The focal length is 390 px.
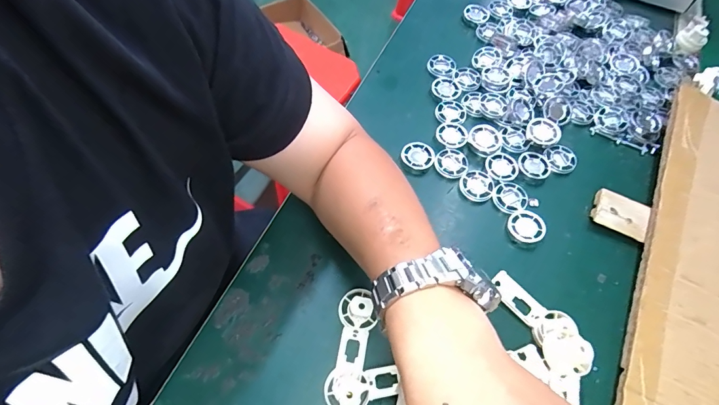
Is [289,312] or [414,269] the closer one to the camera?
[414,269]

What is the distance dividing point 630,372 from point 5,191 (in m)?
0.479

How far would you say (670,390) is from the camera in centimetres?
35.6

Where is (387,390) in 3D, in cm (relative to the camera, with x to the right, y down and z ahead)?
(2.5, 17.0, 35.0)

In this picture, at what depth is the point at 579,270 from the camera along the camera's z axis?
41.9 centimetres

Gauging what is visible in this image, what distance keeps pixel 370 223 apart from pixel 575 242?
279 millimetres

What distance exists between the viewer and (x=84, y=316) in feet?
0.682

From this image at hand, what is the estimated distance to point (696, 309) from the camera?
387 mm

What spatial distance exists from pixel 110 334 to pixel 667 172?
56.3cm

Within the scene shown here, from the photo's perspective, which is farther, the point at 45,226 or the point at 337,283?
the point at 337,283

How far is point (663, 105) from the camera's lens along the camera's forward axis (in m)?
0.541

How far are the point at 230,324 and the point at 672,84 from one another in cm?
67.0

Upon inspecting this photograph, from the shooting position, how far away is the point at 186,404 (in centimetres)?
33.9

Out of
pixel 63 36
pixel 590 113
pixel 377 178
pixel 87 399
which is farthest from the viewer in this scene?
pixel 590 113

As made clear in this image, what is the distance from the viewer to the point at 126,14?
0.655 feet

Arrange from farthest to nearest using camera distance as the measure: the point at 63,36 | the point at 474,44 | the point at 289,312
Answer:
the point at 474,44 > the point at 289,312 > the point at 63,36

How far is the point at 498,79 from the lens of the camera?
1.724 feet

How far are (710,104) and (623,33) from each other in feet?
0.527

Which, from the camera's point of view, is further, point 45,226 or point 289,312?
point 289,312

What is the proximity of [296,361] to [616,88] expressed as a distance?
54.2 cm

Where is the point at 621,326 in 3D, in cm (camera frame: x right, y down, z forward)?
(26.4, 12.4, 39.2)

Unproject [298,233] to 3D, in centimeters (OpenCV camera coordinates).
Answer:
(-6.6, 3.4, 42.5)

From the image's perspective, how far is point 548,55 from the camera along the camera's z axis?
541mm
